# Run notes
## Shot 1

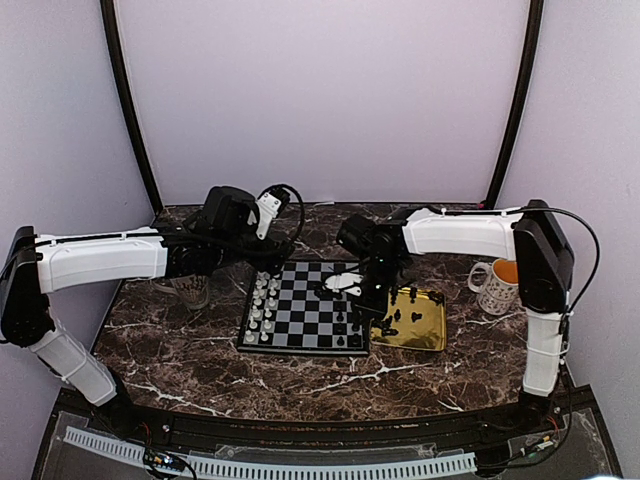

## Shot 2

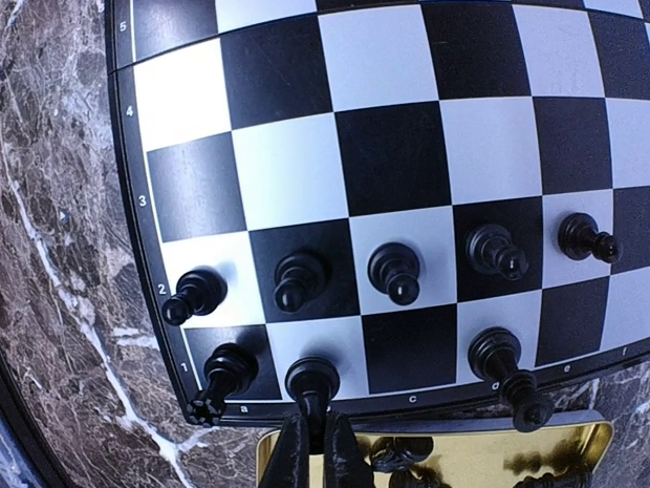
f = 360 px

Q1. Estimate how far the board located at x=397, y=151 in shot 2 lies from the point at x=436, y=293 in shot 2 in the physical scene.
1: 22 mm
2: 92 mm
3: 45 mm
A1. 3

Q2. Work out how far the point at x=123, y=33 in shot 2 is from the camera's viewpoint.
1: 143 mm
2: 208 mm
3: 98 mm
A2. 3

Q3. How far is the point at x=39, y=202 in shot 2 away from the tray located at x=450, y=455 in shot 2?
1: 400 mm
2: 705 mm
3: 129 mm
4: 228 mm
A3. 4

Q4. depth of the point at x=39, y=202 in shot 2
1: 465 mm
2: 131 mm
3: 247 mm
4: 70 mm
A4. 2

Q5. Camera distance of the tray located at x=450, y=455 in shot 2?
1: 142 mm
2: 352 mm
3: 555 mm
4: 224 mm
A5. 1

